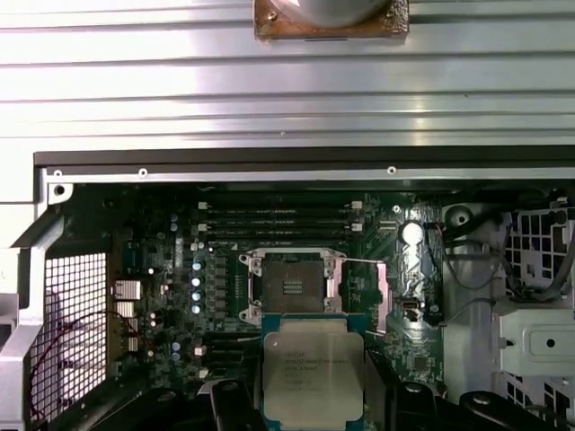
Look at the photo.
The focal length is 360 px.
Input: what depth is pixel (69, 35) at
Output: 14.8 inches.
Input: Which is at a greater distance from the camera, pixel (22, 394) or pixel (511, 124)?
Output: Pixel (511, 124).
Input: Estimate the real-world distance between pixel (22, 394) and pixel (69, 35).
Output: 13.9 inches.
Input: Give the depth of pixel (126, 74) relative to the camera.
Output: 14.7 inches.
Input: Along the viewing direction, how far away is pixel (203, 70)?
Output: 14.6 inches.
